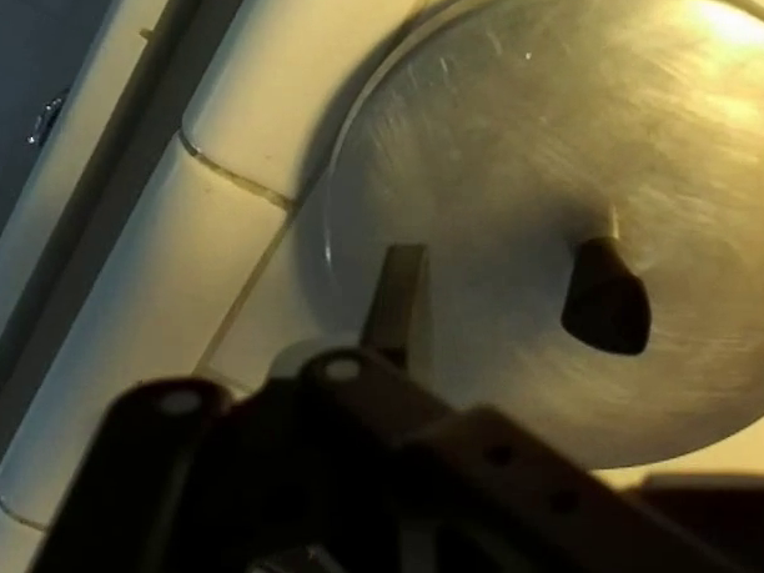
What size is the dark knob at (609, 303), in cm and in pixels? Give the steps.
Actual size ≈ 2.3 cm
Edge pixels: (599, 349), (621, 258)
Apparent size = √((621 - 599)² + (349 - 258)²) = 94 px
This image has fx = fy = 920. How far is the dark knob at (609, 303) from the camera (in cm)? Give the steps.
Distance = focal length × actual size / apparent size = 920 × 2.3 / 94 = 22.5 cm
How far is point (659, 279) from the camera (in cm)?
25.5
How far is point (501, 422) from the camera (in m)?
0.097
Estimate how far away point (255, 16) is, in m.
0.255
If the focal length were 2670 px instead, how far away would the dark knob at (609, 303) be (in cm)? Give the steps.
Distance = focal length × actual size / apparent size = 2670 × 2.3 / 94 = 65.3 cm
